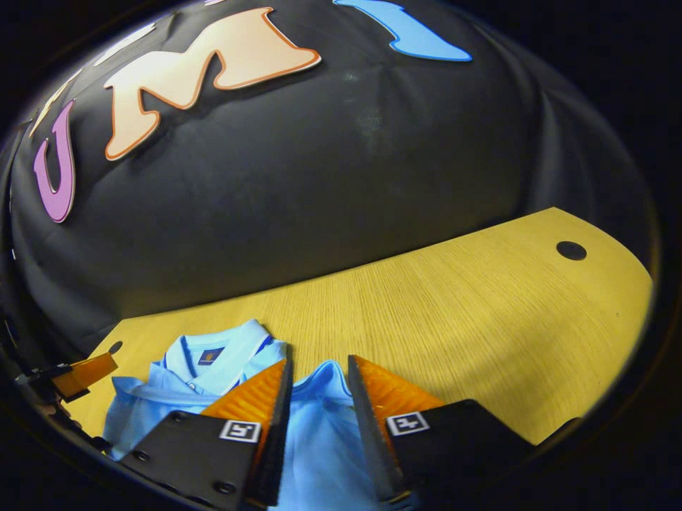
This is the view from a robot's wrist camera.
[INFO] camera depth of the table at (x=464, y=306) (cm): 20.8
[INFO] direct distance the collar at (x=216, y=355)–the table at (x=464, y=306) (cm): 29.8
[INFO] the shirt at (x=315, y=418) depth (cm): 13.3
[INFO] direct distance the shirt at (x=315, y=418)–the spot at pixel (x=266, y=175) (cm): 30.2
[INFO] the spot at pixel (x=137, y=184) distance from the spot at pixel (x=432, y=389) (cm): 45.7
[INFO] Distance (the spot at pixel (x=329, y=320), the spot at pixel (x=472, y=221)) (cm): 29.8
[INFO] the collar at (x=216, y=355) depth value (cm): 22.9
